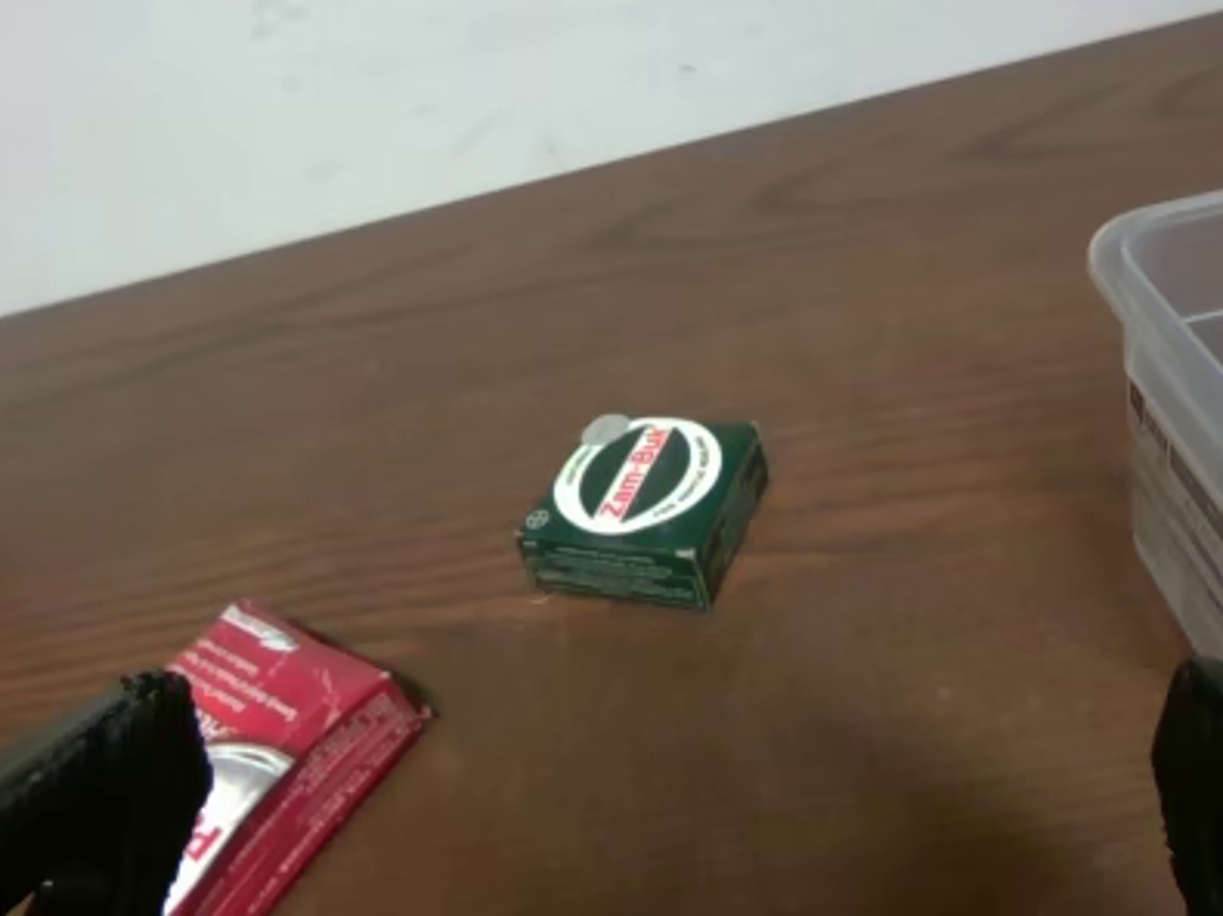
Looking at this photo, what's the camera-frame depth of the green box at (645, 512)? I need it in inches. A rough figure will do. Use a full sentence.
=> The green box at (645, 512) lies at roughly 12 in from the camera.
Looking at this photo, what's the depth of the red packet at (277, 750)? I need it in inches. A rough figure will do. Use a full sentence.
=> The red packet at (277, 750) lies at roughly 10 in from the camera.
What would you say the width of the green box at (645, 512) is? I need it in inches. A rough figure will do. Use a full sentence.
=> Measured across, the green box at (645, 512) comes to 3 in.
